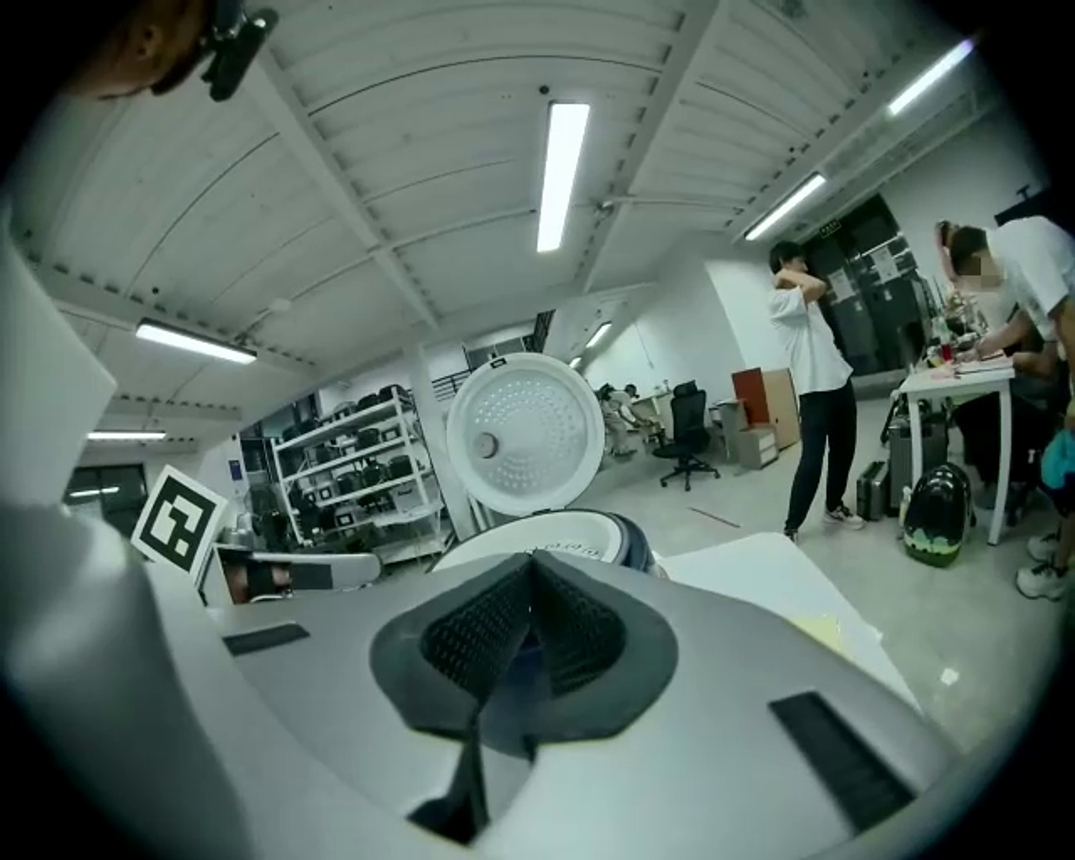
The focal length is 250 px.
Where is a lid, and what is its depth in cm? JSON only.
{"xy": [524, 419], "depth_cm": 41.9}
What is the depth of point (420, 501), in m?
2.63
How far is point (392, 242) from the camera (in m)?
1.58
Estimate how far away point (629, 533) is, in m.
0.25
